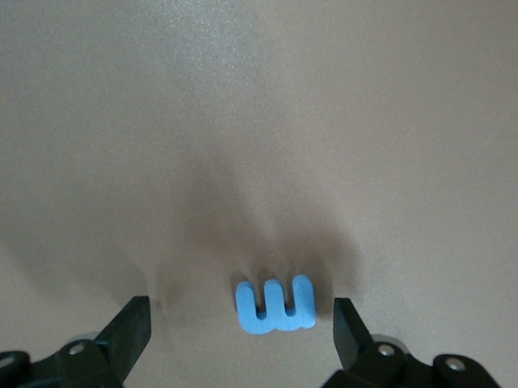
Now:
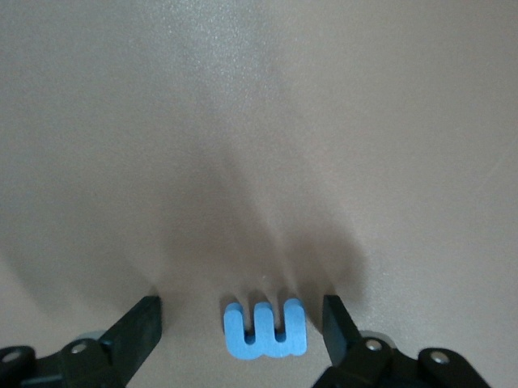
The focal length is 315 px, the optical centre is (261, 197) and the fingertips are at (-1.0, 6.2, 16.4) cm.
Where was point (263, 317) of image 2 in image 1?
[273, 294]
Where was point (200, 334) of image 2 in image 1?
[214, 312]
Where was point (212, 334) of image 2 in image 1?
[225, 312]
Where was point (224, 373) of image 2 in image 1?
[238, 350]
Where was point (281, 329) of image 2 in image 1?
[290, 304]
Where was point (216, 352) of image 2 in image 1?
[230, 330]
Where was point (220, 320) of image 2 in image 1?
[232, 298]
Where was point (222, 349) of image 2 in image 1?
[236, 326]
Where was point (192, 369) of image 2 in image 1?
[207, 346]
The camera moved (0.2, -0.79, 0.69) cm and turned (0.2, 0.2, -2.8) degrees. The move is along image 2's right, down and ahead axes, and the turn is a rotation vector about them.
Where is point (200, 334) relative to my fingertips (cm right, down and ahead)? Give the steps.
In image 1: (214, 312)
Lens distortion: small
With the camera's turn undone = (214, 312) rotated by (-0.2, -0.2, 2.8) degrees = (207, 311)
Shift in y = 311 - 334 = -23 px
Pixels from centre = 311 - 197 = 114 px
Depth = (focal length * move down - pixels from centre * move ahead) / shift = (315 * (-0.79) - 114 * 0.69) / (-23) = (-248.85 - 78.66) / (-23) = -327.51 / (-23) = 14.2 cm
Right of the camera = (x - centre x) * depth / focal length = (200 - 261) * 14.2 / 315 = -2.7 cm
Down from the camera = (y - centre y) * depth / focal length = (334 - 197) * 14.2 / 315 = 6.2 cm
Offset = (right, down, depth) - fingertips = (-2.7, 6.2, 14.2) - (-1.0, 6.2, 16.4) = (-1.7, 0.0, -2.2) cm
If I closed now, would that point be between the fingertips? yes
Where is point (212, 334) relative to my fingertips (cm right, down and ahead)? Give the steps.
In image 1: (225, 312)
Lens distortion: small
With the camera's turn undone = (225, 312) rotated by (-0.2, -0.2, 2.8) degrees = (218, 311)
Shift in y = 311 - 334 = -23 px
Pixels from centre = 311 - 197 = 114 px
Depth = (focal length * move down - pixels from centre * move ahead) / shift = (315 * (-0.79) - 114 * 0.69) / (-23) = (-248.85 - 78.66) / (-23) = -327.51 / (-23) = 14.2 cm
Right of the camera = (x - centre x) * depth / focal length = (212 - 261) * 14.2 / 315 = -2.2 cm
Down from the camera = (y - centre y) * depth / focal length = (334 - 197) * 14.2 / 315 = 6.2 cm
Offset = (right, down, depth) - fingertips = (-2.2, 6.2, 14.2) - (-1.0, 6.2, 16.4) = (-1.2, 0.0, -2.2) cm
If I closed now, would that point be between the fingertips? yes
